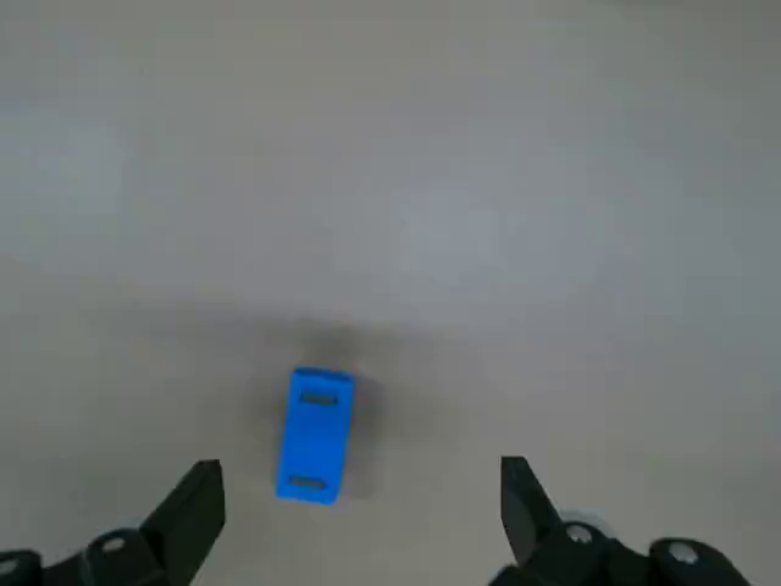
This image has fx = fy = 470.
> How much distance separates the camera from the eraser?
395 millimetres
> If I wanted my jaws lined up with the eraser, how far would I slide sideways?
56 millimetres to the left
